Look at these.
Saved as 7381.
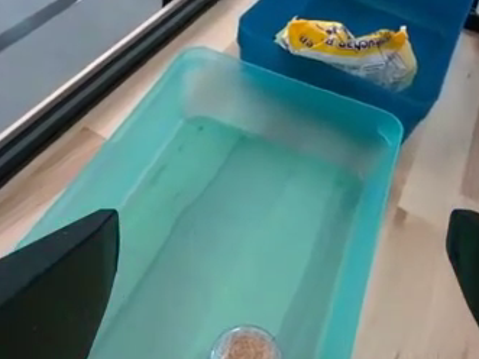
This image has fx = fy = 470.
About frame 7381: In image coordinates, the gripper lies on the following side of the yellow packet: left.
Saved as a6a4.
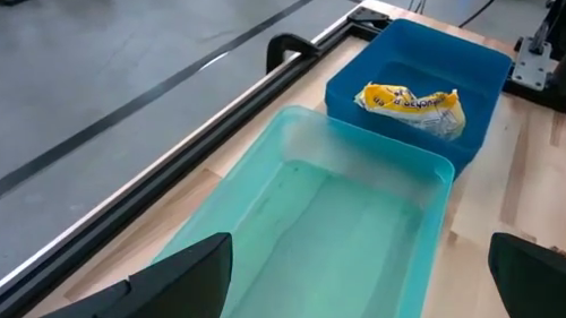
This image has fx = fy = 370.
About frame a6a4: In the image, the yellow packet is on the right.
